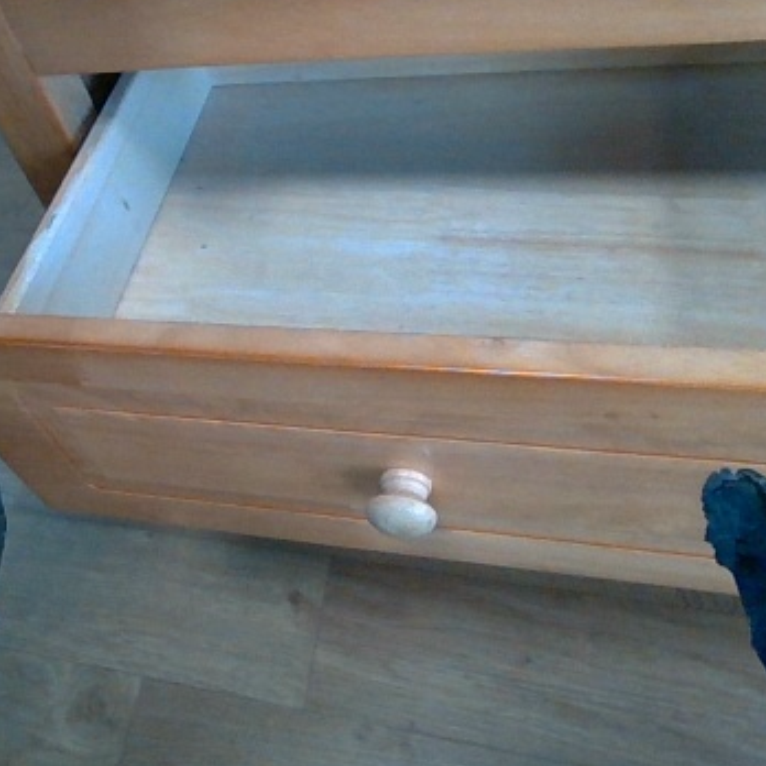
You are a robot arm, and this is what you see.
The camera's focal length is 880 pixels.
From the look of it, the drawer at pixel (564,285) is 40 cm from the camera.
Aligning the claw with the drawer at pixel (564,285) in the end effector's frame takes 12 cm right and 13 cm down.
